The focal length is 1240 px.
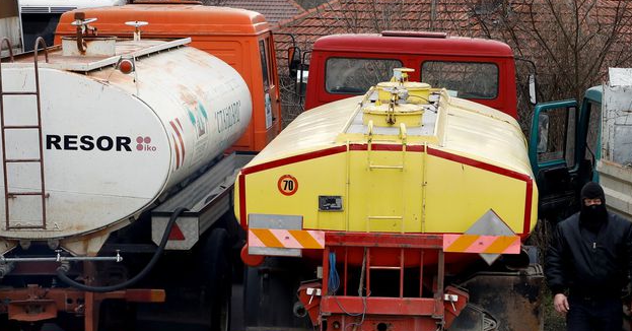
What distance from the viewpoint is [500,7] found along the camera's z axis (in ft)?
46.6

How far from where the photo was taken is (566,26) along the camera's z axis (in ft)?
44.9

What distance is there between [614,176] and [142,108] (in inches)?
141

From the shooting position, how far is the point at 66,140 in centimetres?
831

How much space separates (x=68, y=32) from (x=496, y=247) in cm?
623

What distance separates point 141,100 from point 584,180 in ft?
14.7

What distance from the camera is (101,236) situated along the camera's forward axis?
8506 millimetres

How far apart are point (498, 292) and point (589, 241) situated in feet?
2.27

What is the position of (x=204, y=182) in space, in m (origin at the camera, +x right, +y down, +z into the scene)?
(-0.88, 0.13, 9.85)

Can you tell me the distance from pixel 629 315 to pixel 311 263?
8.58 feet

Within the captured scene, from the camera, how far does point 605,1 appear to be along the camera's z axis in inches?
564

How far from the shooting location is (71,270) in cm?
872

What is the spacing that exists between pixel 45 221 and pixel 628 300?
14.1 ft

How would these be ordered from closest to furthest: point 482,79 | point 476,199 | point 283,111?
point 476,199 < point 482,79 < point 283,111

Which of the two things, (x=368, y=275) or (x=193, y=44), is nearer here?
(x=368, y=275)

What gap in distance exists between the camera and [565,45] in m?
13.5

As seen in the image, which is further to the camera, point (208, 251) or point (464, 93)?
point (464, 93)

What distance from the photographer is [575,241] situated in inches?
321

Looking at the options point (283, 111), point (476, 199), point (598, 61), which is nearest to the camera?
point (476, 199)

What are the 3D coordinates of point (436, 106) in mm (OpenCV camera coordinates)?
(918, -451, 9404)

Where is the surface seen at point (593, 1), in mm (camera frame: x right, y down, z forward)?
(3100, -1827, 13787)

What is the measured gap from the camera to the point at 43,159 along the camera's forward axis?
828cm
